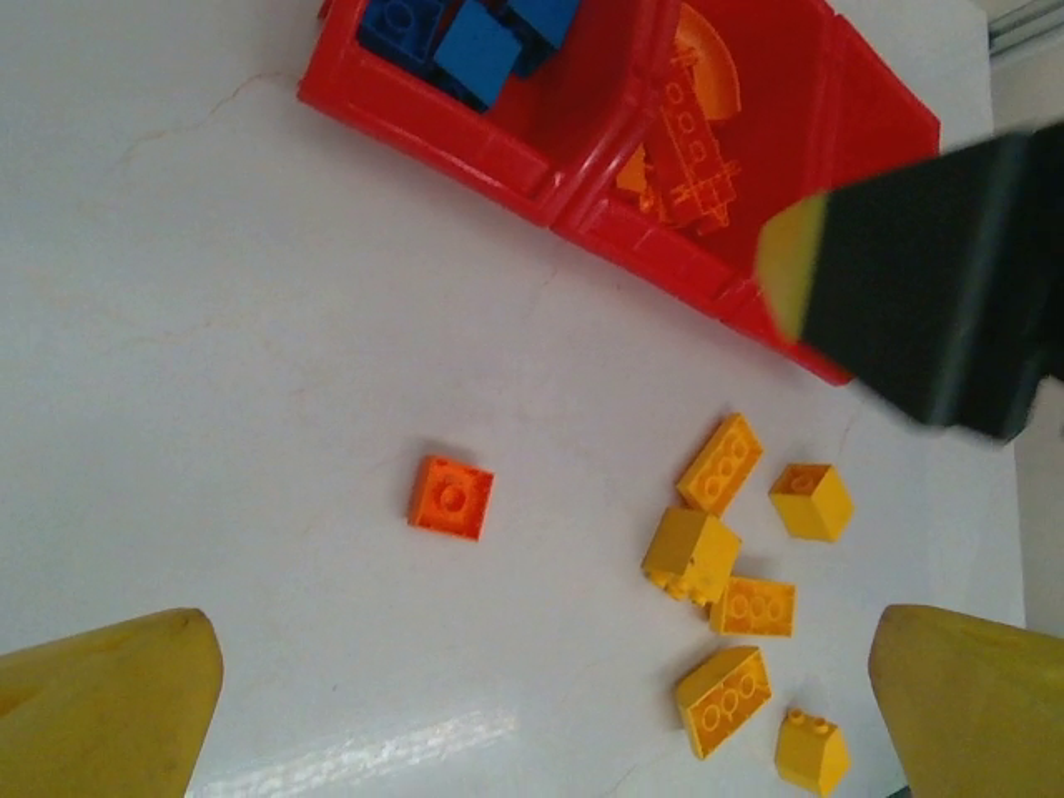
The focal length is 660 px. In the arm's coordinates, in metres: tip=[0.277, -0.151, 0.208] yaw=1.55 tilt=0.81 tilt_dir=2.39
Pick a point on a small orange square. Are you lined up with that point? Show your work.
Small orange square: pixel (453, 491)
Spot straight below the gripper: (255, 542)
Error right in the picture ≈ 0.080 m
Error up in the picture ≈ 0.018 m
Picture right, in the arm's axes = (cos(yaw), sin(yaw)) = (cos(1.55), sin(1.55)) = (0.021, 1.000)
Picture up, in the arm's axes = (-sin(yaw), cos(yaw)) = (-1.000, 0.021)
Move = error right × picture right + error up × picture up = 0.080 × (0.021, 1.000) + 0.018 × (-1.000, 0.021) = (-0.016, 0.080) m
New position = tip + move = (0.277, -0.151) + (-0.016, 0.080) = (0.261, -0.071) m
Distance to move = √((-0.016)² + 0.080²) = 0.082 m
Lined up (within 0.02 m)? 0.082 ≥ 0.02, so no
